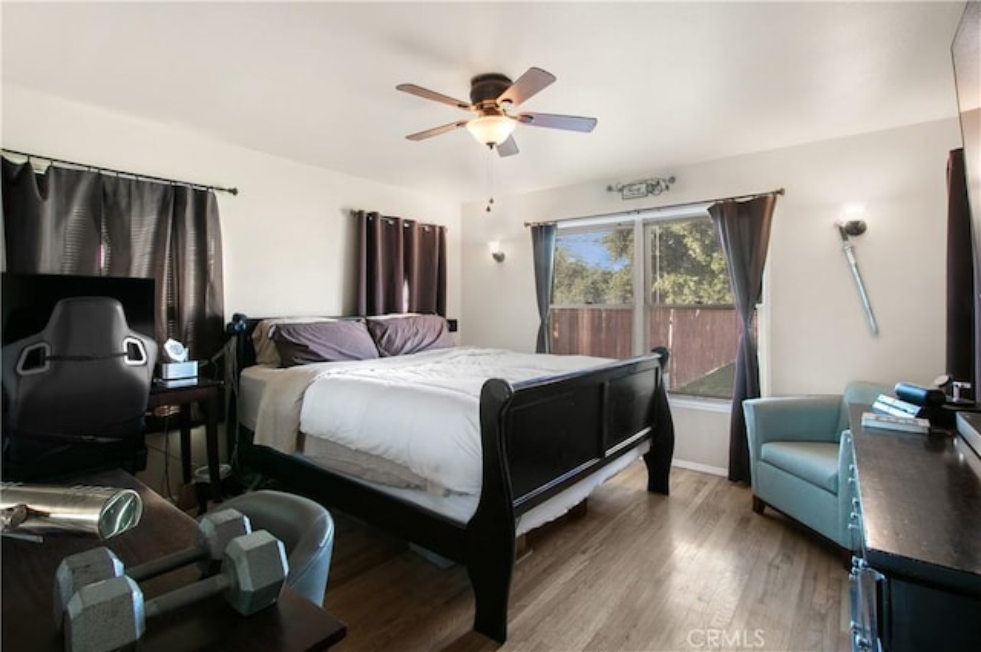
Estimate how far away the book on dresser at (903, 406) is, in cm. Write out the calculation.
Edge pixels: (875, 399), (926, 417)
Actual size ≈ 21.3 cm
Apparent size = √((926 − 875)² + (417 − 399)²) = 54 px
Focal length ≈ 470 px
Depth = focal length × actual size / apparent size = 470 × 21.3 / 54 = 185.4 cm
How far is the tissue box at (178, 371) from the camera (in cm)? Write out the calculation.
Edge pixels: (159, 372), (198, 369)
Actual size ≈ 23.3 cm
Apparent size = √((198 − 159)² + (372 − 369)²) = 39 px
Depth = focal length × actual size / apparent size = 470 × 23.3 / 39 = 280.8 cm
